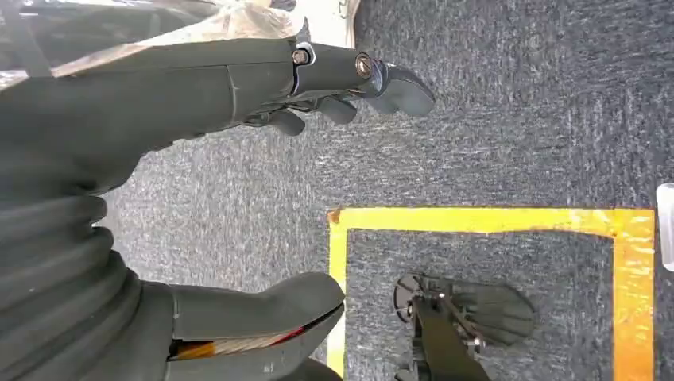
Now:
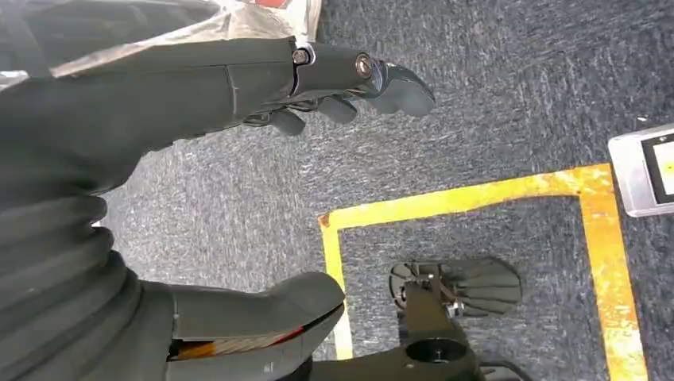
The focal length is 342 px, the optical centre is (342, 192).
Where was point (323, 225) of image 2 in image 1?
[332, 221]
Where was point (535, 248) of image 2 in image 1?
[555, 284]
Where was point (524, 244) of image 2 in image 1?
[545, 278]
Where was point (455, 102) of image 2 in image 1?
[494, 117]
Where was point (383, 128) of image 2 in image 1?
[412, 131]
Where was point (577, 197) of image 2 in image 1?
[611, 239]
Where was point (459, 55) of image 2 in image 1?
[507, 68]
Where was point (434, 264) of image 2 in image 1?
[445, 283]
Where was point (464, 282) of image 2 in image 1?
[474, 306]
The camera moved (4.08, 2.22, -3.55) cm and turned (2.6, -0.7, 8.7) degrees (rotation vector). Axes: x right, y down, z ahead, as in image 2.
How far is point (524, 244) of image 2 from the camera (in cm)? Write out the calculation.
Same point in image 1: (545, 278)
Lens distortion: small
Corrected for the turn = (545, 278) rotated by (-2.6, 0.7, -8.7) degrees = (565, 263)
Shift in x = 565 - 524 = 41 px
Pixels from centre = 565 - 342 = 223 px
Depth = (focal length * move right - pixels from centre * move ahead) / shift = (342 * 4.08 - 223 * (-3.55)) / 41 = (1395.36 - (-791.65)) / 41 = 2187.01 / 41 = 53.3 cm
